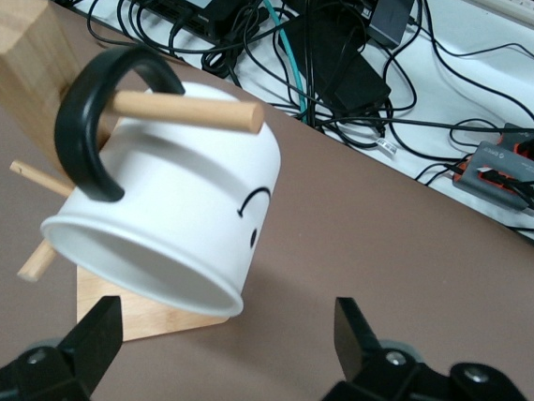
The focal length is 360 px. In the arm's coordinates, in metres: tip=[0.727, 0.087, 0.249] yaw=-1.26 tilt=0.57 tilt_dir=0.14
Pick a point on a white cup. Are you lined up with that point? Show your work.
White cup: pixel (176, 242)
Spot straight below the gripper: (227, 320)
Offset right in the image ≈ -0.021 m
Offset up in the image ≈ 0.023 m
Image right, in the arm's axes = (cos(yaw), sin(yaw)) = (cos(-1.26), sin(-1.26)) = (0.306, -0.952)
Image up, in the arm's axes = (-sin(yaw), cos(yaw)) = (0.952, 0.306)
Move = offset right × image right + offset up × image up = -0.021 × (0.306, -0.952) + 0.023 × (0.952, 0.306) = (0.015, 0.027) m
New position = tip + move = (0.727, 0.087) + (0.015, 0.027) = (0.742, 0.114) m
Distance to move = √(0.015² + 0.027²) = 0.031 m
Lined up (within 0.02 m)? 0.031 ≥ 0.02, so no
